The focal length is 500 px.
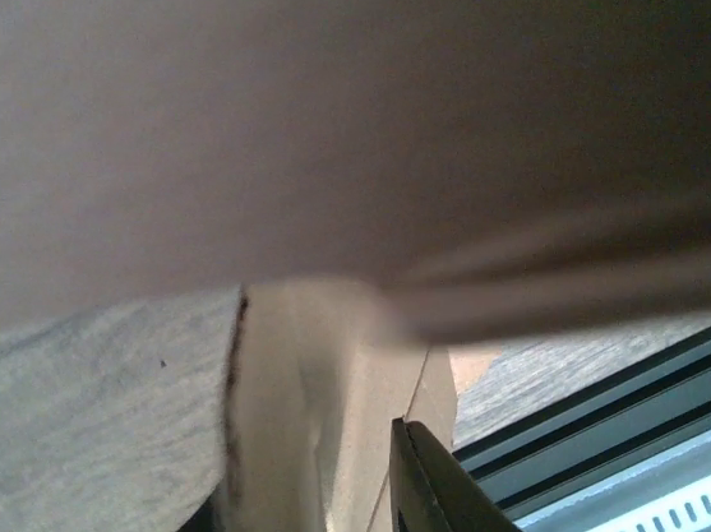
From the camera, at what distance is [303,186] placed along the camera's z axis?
0.822 feet

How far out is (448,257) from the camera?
261 millimetres

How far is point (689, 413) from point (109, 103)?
365mm

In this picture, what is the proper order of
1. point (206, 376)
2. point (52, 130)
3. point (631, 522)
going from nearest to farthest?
point (52, 130), point (206, 376), point (631, 522)

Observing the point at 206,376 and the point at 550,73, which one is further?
the point at 206,376

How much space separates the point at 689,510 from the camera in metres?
0.32

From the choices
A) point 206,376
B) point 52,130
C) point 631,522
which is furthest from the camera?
point 631,522

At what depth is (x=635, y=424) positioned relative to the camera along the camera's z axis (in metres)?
0.30

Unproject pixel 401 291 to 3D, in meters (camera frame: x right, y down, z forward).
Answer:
(0.024, 0.014, 0.266)

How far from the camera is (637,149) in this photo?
252 millimetres

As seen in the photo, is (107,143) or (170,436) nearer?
(107,143)

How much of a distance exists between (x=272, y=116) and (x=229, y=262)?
0.253 feet

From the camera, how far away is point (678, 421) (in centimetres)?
30.2

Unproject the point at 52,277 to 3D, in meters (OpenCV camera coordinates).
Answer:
(-0.159, 0.006, 0.257)

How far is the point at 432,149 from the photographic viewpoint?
246 millimetres

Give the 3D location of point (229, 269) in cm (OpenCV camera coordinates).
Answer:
(-6.6, 0.2, 26.1)

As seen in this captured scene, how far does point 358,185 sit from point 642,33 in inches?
5.98

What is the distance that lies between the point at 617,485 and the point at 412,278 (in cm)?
19.3

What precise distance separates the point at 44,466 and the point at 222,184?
20.4 cm

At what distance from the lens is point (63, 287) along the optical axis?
0.850ft

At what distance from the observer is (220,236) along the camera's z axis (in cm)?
25.6

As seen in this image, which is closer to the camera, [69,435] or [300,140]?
[300,140]

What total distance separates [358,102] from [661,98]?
5.86 inches
